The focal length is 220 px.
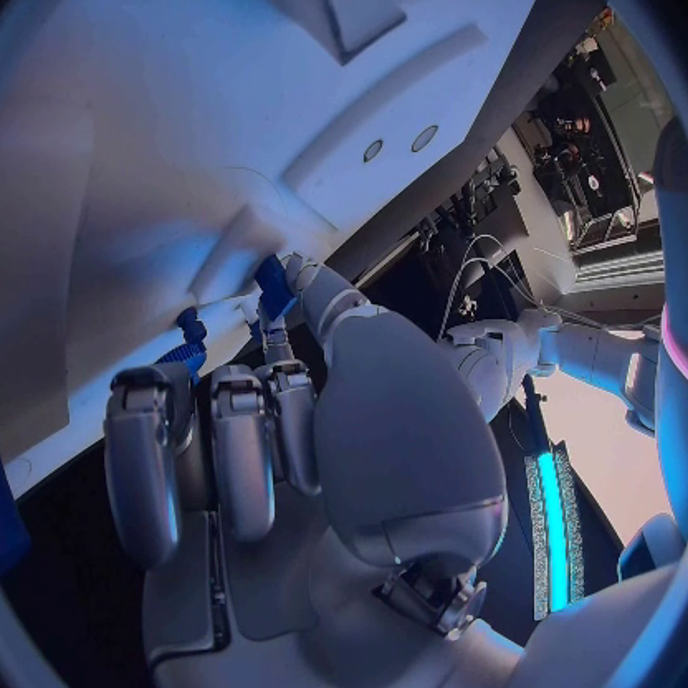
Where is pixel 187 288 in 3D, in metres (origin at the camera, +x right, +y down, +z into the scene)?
(-0.081, -0.023, 0.098)

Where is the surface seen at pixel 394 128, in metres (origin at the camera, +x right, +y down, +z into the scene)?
(0.026, -0.086, 0.091)

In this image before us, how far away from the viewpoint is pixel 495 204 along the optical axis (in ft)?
3.64

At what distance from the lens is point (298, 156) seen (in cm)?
8.3

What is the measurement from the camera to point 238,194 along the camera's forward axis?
0.250 feet

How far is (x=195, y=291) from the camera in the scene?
0.10 m

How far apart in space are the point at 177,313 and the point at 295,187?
87 millimetres

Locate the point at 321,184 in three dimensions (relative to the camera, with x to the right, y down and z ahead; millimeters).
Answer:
(-10, -62, 97)

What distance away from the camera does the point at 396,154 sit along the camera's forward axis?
11.7 centimetres

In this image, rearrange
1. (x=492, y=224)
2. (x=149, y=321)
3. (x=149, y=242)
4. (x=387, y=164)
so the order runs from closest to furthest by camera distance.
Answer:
1. (x=149, y=242)
2. (x=149, y=321)
3. (x=387, y=164)
4. (x=492, y=224)

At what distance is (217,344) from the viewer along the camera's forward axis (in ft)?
0.69

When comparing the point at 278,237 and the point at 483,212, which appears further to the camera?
the point at 483,212

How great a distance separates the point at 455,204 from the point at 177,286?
867 millimetres

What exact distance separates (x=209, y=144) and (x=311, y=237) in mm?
109

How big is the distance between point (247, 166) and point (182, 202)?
2.6 cm

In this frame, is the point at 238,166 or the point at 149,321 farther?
the point at 149,321

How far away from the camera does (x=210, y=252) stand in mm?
91

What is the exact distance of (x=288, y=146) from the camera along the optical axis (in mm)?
74

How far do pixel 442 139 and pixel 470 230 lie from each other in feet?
2.17

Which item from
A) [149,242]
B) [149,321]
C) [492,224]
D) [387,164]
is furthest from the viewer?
[492,224]

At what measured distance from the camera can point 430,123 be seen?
0.10 meters

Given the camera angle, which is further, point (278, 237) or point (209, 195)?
point (278, 237)
